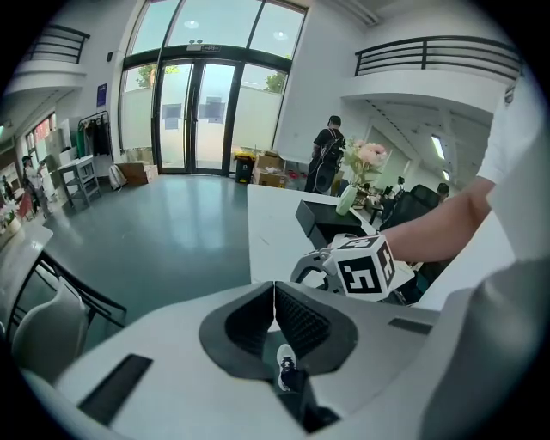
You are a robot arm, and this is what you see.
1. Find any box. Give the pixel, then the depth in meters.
(320, 221), 0.44 meters
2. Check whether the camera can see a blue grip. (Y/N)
N
